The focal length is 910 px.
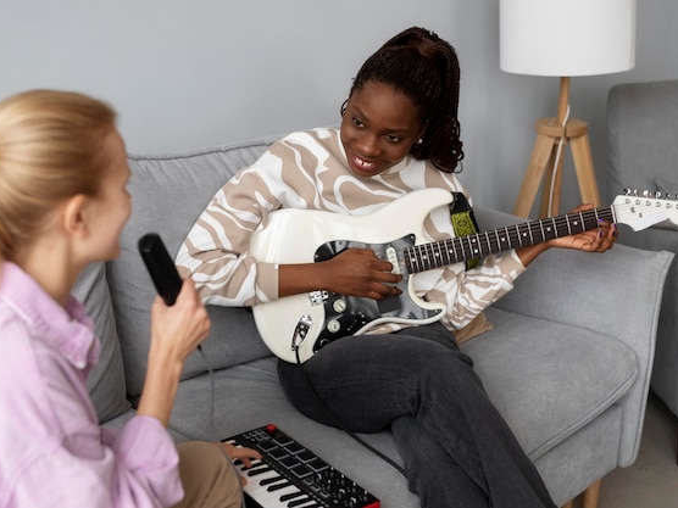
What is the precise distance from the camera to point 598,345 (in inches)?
80.2

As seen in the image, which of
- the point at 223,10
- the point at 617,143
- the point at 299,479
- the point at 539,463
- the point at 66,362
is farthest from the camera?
the point at 617,143

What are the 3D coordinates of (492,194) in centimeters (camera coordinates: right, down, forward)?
(53, -21, 314)

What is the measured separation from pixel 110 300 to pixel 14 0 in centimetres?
68

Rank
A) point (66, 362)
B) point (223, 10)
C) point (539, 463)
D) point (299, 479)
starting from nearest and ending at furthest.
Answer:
1. point (66, 362)
2. point (299, 479)
3. point (539, 463)
4. point (223, 10)

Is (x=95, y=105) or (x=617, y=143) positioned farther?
(x=617, y=143)

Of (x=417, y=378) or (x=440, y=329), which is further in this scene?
(x=440, y=329)

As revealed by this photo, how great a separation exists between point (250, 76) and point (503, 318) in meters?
0.89

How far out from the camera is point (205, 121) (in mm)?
2274

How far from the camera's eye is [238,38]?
7.49ft

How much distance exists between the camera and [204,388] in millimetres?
1840

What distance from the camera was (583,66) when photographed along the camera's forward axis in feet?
7.78

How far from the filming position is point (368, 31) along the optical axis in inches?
102

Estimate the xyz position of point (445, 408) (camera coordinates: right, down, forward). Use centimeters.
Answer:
(18, 26, 155)

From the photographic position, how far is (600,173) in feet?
11.6

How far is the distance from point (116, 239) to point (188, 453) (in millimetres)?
426

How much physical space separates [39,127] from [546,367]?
1284 millimetres

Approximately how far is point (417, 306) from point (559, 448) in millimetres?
411

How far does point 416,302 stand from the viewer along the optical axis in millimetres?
1885

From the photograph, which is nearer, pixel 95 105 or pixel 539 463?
pixel 95 105

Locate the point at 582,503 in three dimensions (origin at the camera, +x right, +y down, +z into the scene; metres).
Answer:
(0.60, 0.62, 2.24)

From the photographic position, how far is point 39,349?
3.14 feet

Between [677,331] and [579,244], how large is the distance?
1.72ft
